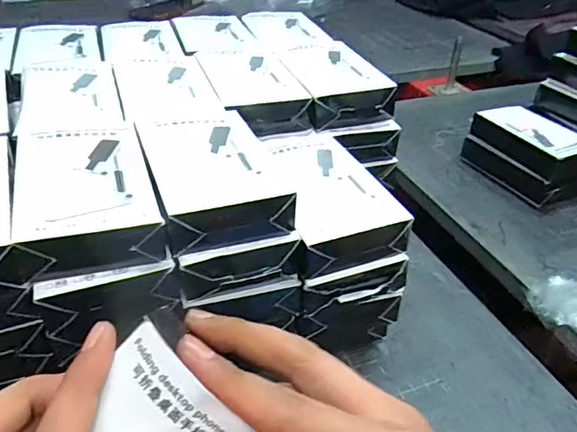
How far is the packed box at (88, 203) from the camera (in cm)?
29.6
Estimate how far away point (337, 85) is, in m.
0.43
